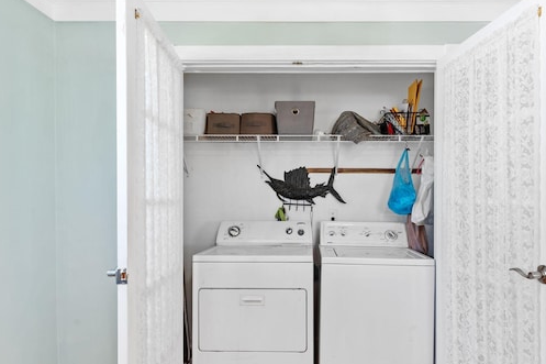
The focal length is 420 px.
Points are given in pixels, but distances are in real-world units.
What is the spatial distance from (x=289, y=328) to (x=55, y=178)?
5.11 feet

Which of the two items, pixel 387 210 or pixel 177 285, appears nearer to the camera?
pixel 177 285

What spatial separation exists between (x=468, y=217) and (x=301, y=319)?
1079 millimetres

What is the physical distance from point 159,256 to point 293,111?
1.35m

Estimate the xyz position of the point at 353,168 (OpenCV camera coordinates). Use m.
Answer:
(0.57, -0.09, 2.99)

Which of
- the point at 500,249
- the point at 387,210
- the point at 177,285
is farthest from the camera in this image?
the point at 387,210

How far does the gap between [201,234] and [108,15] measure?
1485mm

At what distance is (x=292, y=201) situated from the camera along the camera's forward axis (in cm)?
302

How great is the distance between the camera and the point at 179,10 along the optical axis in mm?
2478

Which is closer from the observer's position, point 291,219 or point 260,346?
point 260,346

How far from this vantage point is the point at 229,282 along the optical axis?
2.43m

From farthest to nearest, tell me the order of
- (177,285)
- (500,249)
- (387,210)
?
1. (387,210)
2. (177,285)
3. (500,249)

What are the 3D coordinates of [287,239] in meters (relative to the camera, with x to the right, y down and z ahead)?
(0.10, 0.39, 2.88)

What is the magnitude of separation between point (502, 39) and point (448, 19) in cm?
81

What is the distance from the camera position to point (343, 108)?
3.02 meters

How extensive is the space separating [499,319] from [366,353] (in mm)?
918

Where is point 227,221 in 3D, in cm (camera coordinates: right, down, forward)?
(-31, 28, 299)

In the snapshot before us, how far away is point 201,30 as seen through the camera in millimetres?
2476

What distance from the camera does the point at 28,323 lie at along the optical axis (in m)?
2.16

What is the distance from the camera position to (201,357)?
2.42 m

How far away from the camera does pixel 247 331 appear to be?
94.2 inches

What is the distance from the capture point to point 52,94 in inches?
96.3
